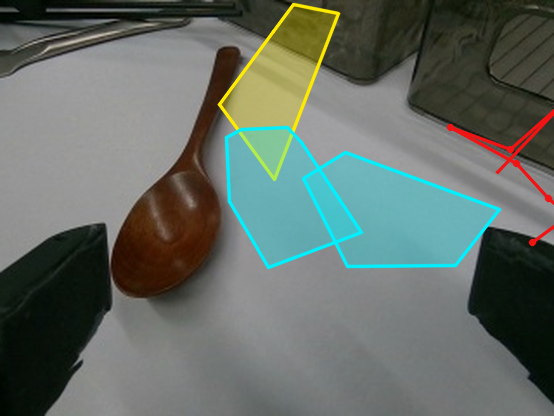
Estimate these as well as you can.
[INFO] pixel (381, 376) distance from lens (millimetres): 124
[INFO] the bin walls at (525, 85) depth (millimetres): 170
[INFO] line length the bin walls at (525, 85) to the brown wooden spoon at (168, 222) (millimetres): 164
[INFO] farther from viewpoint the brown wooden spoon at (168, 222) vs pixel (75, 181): pixel (75, 181)
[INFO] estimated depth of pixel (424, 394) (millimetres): 121
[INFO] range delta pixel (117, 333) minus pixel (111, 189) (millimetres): -44
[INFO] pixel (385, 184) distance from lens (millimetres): 175
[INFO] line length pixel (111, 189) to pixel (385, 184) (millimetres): 131
